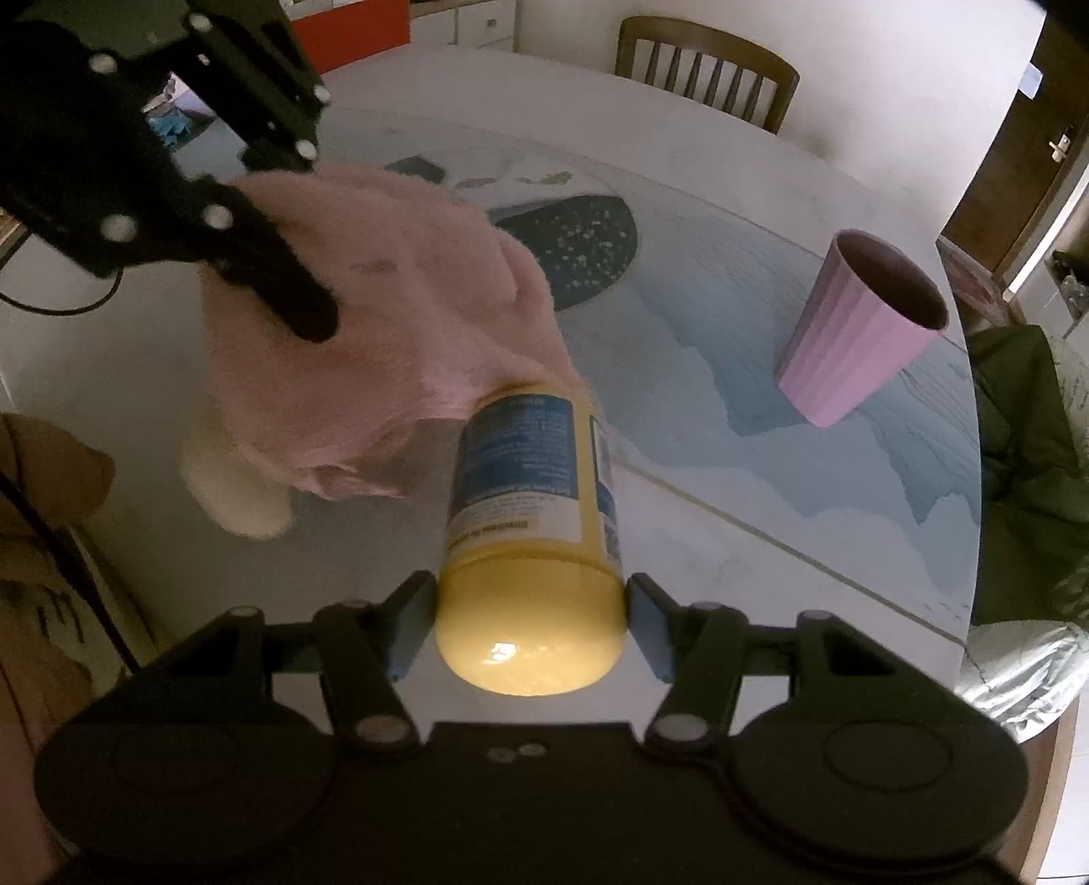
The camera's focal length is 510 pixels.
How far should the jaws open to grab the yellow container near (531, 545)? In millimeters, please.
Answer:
Approx. 50 millimeters
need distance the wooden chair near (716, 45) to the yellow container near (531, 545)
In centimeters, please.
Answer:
Approx. 131.9 centimeters
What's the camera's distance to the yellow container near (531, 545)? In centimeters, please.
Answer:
Approx. 13.2 centimeters
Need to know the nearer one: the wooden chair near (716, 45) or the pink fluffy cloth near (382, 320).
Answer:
The pink fluffy cloth
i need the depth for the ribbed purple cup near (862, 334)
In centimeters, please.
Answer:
Approx. 20.4 centimeters
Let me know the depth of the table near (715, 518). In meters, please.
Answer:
Approx. 0.238 meters
